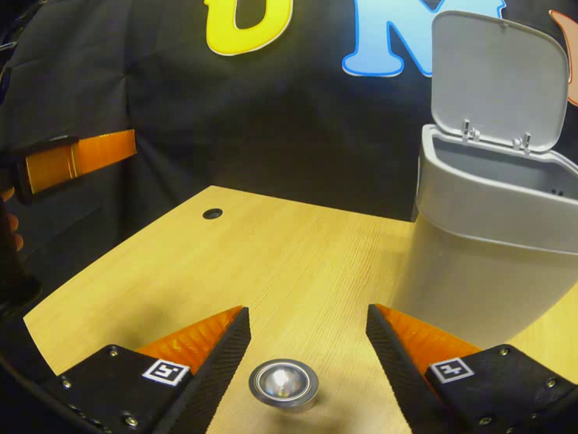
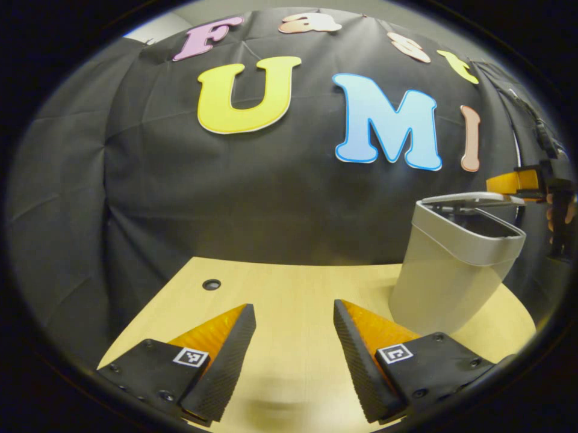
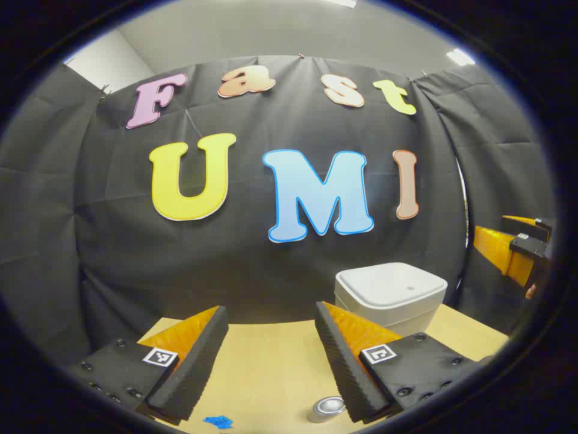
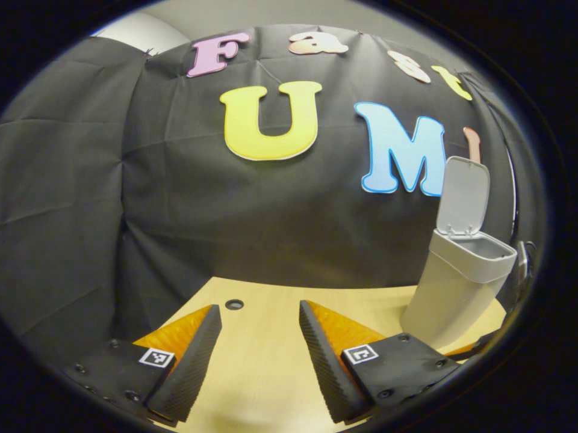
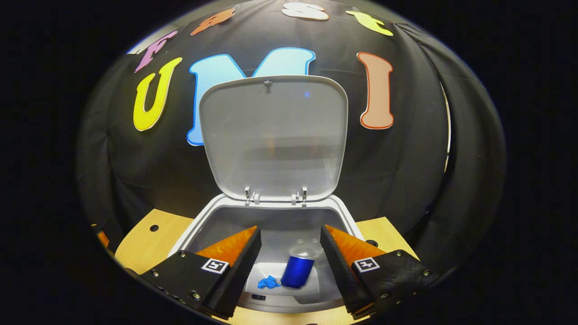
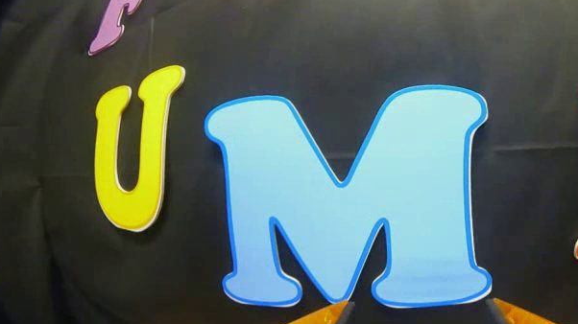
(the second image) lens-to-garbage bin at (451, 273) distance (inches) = 8.1
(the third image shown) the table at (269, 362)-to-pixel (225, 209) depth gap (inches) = 7.9
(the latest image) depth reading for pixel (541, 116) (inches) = 10.4
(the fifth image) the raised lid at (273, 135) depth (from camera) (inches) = 6.9
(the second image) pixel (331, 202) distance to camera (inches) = 21.4
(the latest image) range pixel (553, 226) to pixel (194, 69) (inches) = 22.7
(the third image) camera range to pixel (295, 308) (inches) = 25.0
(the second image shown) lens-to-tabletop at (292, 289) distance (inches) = 19.8
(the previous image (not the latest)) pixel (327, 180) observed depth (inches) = 8.1
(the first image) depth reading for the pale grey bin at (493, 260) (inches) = 5.8
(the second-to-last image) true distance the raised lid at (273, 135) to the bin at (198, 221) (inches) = 6.6
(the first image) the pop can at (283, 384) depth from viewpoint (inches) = 6.6
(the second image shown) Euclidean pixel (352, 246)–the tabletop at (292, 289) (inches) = 9.6
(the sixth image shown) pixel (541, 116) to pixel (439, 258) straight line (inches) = 9.2
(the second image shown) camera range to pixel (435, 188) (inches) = 19.6
